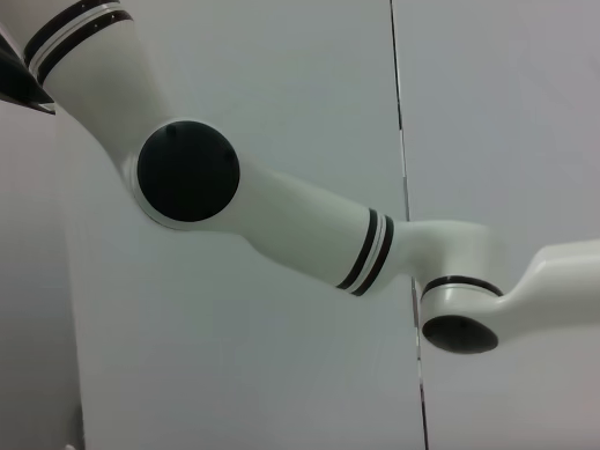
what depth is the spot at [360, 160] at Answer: roughly 80.6 cm
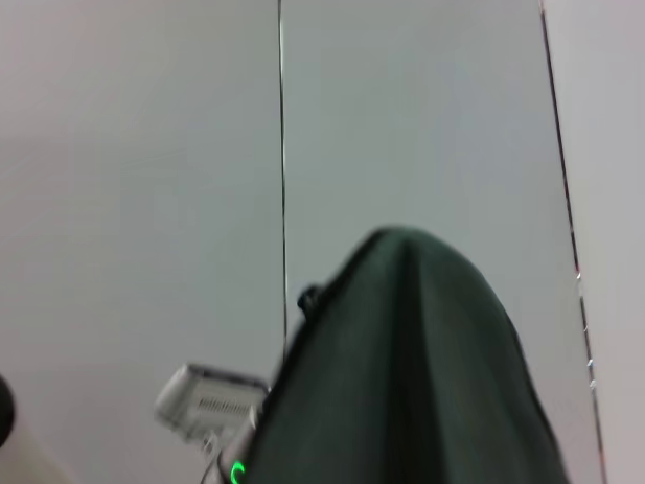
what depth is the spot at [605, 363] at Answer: roughly 82.2 cm
